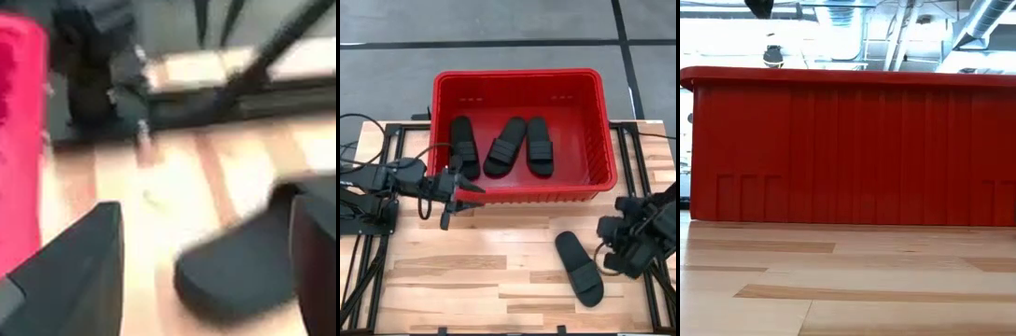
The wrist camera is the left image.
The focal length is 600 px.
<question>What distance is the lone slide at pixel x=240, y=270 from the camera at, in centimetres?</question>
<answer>The depth is 47.8 cm.</answer>
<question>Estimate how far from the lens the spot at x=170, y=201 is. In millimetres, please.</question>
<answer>I'd estimate 594 mm.</answer>
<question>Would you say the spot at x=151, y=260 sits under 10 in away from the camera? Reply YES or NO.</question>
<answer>NO</answer>
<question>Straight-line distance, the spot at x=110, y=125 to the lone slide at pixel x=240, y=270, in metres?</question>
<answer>Straight line: 0.261 m.</answer>
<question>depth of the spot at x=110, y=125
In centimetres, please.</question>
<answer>Its depth is about 67.2 cm.</answer>
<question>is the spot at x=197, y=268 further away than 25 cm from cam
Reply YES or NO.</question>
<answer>YES</answer>
